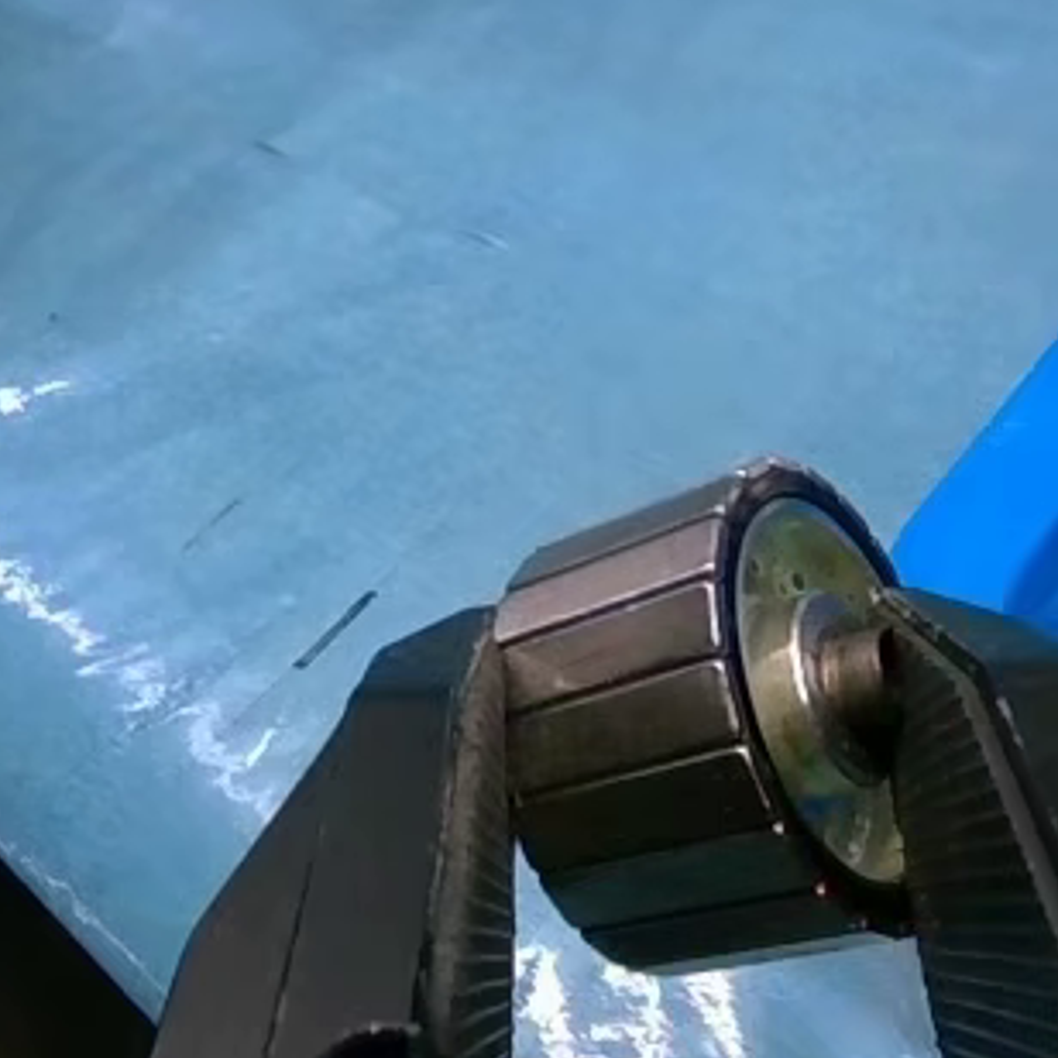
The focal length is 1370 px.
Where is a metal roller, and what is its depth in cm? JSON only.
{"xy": [688, 640], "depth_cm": 9.1}
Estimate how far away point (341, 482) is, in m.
0.243
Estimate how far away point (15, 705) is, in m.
0.225
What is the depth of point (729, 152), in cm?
29.1
